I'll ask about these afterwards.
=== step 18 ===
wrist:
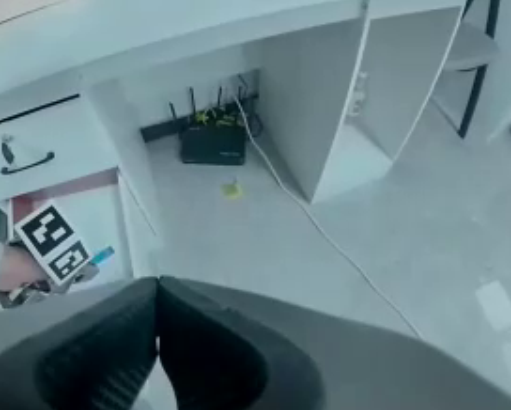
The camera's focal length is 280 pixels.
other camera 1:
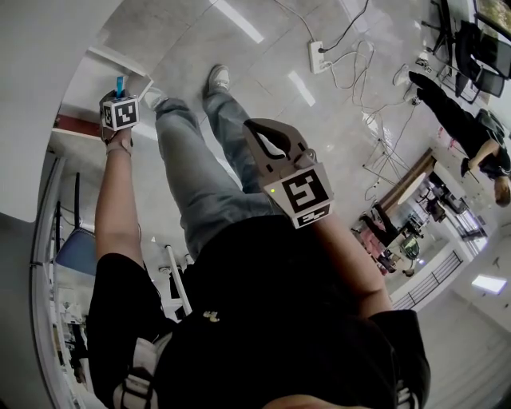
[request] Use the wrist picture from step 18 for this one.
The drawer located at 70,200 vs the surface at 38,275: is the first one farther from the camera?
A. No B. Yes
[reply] B.
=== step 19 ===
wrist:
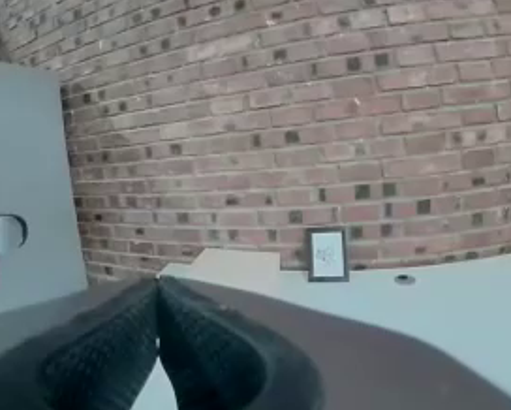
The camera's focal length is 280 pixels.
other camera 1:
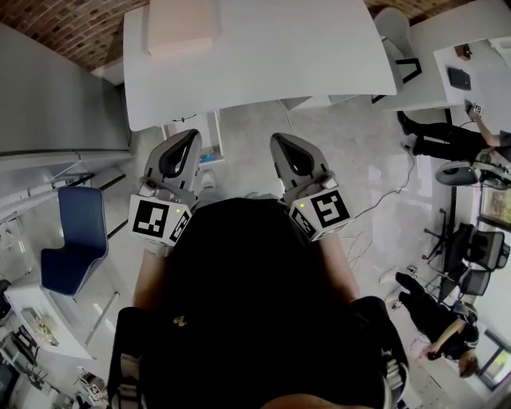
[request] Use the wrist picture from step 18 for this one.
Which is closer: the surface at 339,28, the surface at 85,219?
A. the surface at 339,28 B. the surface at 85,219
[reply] A.
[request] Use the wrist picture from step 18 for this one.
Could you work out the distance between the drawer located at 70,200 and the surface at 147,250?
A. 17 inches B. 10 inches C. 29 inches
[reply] B.
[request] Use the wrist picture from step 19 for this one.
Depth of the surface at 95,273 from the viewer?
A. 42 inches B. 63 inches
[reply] A.
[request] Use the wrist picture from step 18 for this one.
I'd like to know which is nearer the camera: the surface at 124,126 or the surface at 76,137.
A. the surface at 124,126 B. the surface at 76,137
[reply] B.
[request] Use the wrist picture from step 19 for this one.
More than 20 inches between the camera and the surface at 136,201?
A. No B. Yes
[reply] B.
